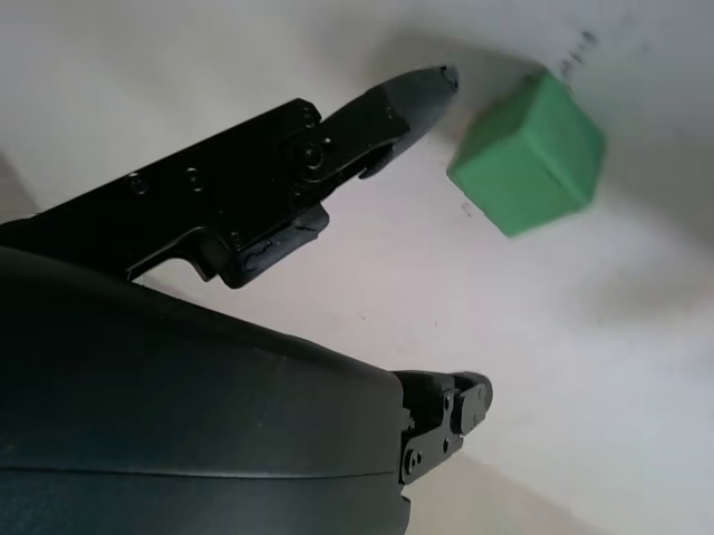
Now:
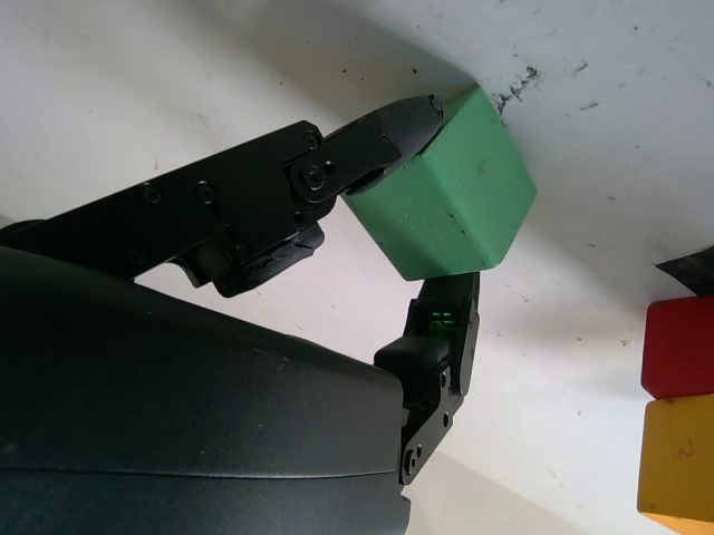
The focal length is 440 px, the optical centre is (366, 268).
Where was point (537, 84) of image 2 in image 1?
[594, 45]
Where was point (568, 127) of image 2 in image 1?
[627, 77]
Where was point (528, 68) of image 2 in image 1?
[582, 33]
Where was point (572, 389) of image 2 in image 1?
[688, 379]
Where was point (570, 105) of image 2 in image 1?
[625, 56]
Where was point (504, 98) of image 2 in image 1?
[567, 63]
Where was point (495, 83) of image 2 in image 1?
[556, 52]
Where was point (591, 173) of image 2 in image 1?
[657, 116]
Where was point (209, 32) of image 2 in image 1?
[328, 63]
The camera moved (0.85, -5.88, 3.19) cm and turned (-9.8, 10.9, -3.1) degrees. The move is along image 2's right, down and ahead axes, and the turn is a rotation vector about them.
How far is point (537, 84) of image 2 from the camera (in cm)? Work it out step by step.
Same point in image 1: (594, 45)
Lens distortion: small
With the camera's turn undone = (594, 45) rotated by (9.8, -10.9, 3.1) degrees = (527, -24)
Disparity in y = -24 - 84 = -108 px
Pixels from centre = -24 - 268 = -292 px
Depth = (focal length × move down - pixels from centre × move ahead) / disparity = (440 × (-5.88) - (-292) × 3.19) / (-108) = (-2587.2 - (-931.48)) / (-108) = -1655.72 / (-108) = 15.3 cm
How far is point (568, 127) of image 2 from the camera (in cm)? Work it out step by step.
Same point in image 1: (627, 77)
Lens distortion: small
With the camera's turn undone = (627, 77) rotated by (9.8, -10.9, 3.1) degrees = (553, 16)
Disparity in y = 16 - 127 = -111 px
Pixels from centre = 16 - 268 = -252 px
Depth = (focal length × move down - pixels from centre × move ahead) / disparity = (440 × (-5.88) - (-252) × 3.19) / (-111) = (-2587.2 - (-803.88)) / (-111) = -1783.32 / (-111) = 16.1 cm
